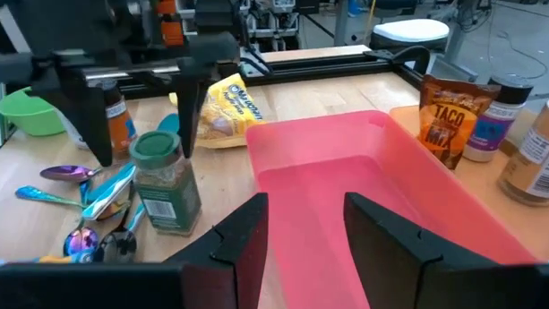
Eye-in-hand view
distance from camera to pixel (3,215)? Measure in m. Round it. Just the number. 0.34
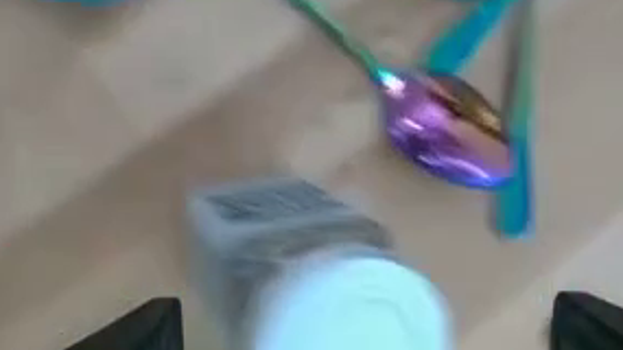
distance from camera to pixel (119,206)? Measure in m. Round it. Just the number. 0.24
